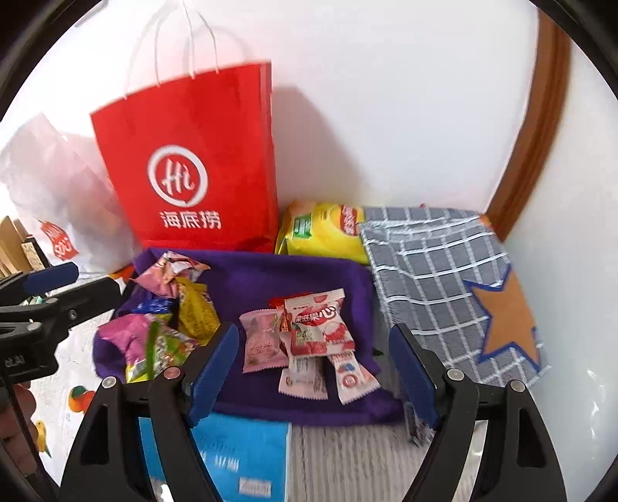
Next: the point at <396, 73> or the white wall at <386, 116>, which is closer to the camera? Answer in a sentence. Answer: Between the point at <396, 73> and the white wall at <386, 116>, the lens is nearest to the point at <396, 73>.
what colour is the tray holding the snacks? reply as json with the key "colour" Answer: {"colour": "purple"}
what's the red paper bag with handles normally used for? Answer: carrying shopping
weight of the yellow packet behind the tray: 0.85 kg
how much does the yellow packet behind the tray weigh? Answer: the yellow packet behind the tray weighs 0.85 kg.
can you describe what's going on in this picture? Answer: a black gripper with blue pads is reaching over a table with a purple tray of small wrapped snacks sorted into two groups. behind the tray are a red paper bag, a white plastic bag and a yellow packet, with a grey checked cloth item with a star on it to the right. a blue packet or card lies in front of the tray.
